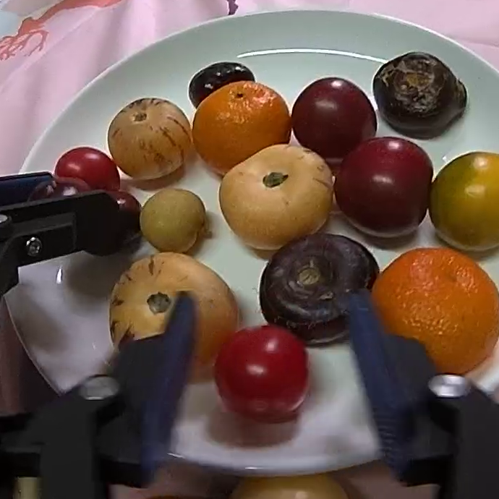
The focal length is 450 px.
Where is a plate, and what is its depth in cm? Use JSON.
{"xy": [56, 304], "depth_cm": 16.7}
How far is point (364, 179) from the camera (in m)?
0.167
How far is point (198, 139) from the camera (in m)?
0.206
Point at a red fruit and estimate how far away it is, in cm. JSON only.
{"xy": [386, 176], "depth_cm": 16.4}
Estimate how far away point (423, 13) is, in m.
0.319
